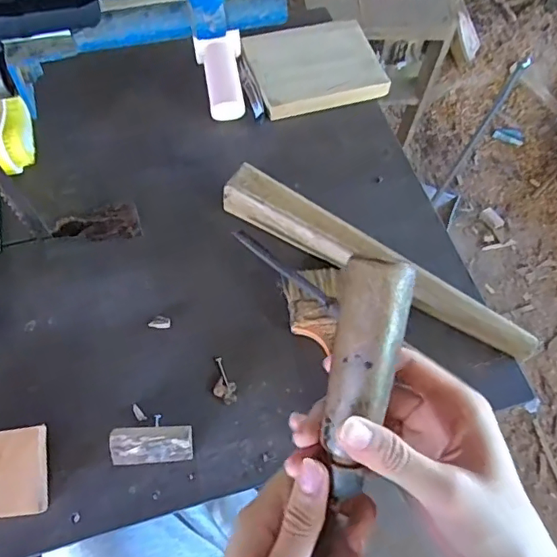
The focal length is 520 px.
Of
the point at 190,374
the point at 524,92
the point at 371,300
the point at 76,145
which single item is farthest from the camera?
the point at 524,92

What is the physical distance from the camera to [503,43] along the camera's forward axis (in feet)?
6.22

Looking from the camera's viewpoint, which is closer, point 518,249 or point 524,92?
point 518,249

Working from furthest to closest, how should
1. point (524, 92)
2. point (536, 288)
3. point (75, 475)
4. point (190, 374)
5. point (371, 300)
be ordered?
point (524, 92)
point (536, 288)
point (190, 374)
point (75, 475)
point (371, 300)

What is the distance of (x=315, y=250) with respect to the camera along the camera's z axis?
566 millimetres

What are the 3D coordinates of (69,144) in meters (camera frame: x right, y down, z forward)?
(-0.270, -0.173, 0.670)

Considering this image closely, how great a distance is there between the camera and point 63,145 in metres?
0.67

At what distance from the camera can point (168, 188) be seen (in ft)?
2.06

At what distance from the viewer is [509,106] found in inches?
72.26

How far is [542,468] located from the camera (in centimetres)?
121.7

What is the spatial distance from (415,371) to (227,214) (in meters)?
0.38

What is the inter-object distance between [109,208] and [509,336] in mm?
465

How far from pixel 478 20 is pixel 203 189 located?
6.076 ft

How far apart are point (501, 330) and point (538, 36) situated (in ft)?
5.90

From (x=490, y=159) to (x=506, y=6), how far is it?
0.64 meters

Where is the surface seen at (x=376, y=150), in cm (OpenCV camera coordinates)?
(12.9, -16.9, 68.1)

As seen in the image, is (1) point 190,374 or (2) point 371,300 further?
(1) point 190,374

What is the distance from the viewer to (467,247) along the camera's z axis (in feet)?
5.09

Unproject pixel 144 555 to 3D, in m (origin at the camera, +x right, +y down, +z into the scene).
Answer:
(-0.121, 0.251, 0.469)

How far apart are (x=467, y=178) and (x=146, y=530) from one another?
1.52m

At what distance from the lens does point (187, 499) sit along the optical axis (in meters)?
0.47

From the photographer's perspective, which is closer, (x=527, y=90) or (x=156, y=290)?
(x=156, y=290)

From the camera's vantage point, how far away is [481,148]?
175.1 centimetres
